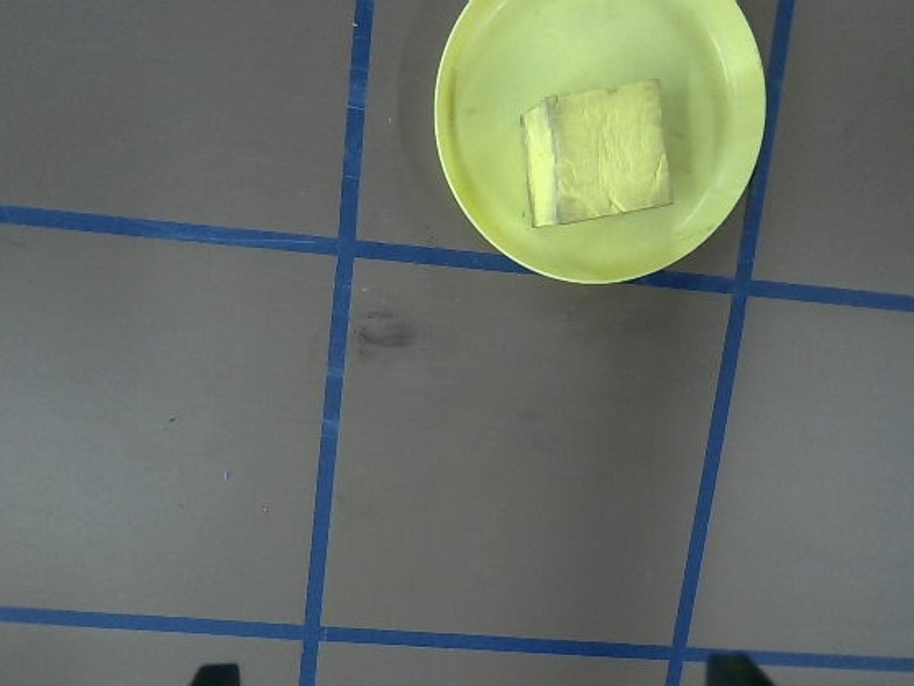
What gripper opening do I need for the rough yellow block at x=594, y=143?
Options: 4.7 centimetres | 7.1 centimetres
7.1 centimetres

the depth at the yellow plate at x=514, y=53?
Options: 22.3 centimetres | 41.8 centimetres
41.8 centimetres

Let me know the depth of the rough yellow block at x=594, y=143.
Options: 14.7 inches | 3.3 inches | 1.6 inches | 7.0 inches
14.7 inches

